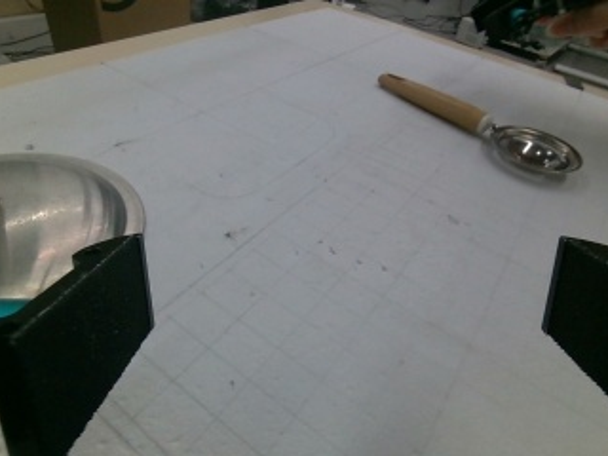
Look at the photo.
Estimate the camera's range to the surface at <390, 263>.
24 centimeters
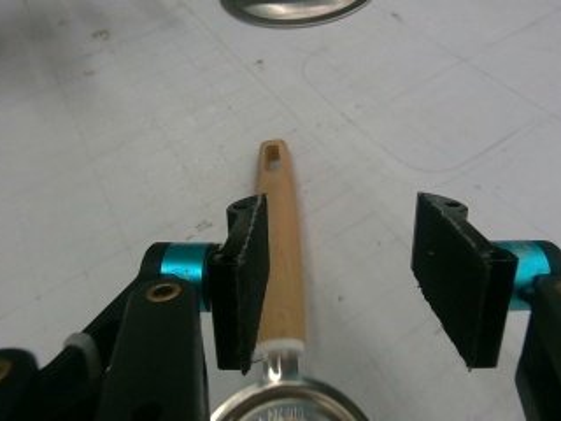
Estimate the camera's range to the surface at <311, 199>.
21 centimeters
